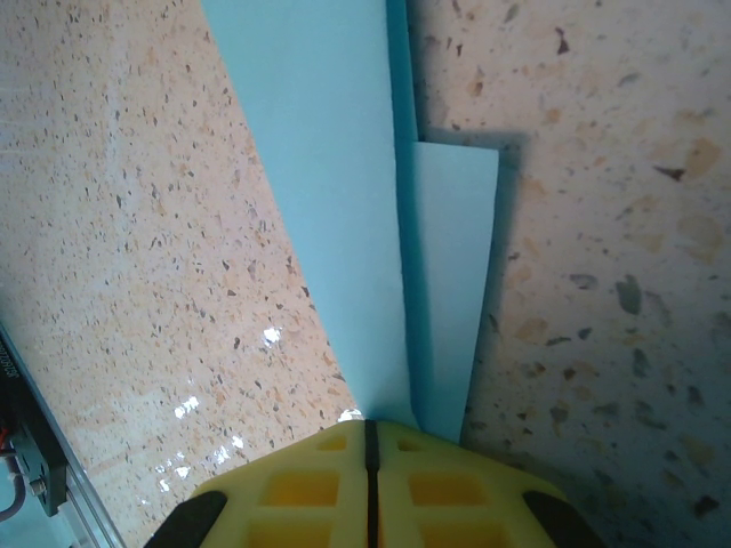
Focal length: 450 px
(1) What's the depth of the spot at pixel (650, 475) in this frame in cm? Roughly is fine. Digits only.
Solution: 6
(2) How far do you reckon the spot at pixel (650, 475) is from the spot at pixel (206, 391) in cm? Roughly is fine. Digits only.
Solution: 12
(3) Distance of the spot at pixel (585, 82) from the lens in cm? Roughly is fine. Digits only.
Solution: 6
(4) please estimate depth for the spot at pixel (444, 368)
Use cm. Roughly is fine. Digits only.
Solution: 8
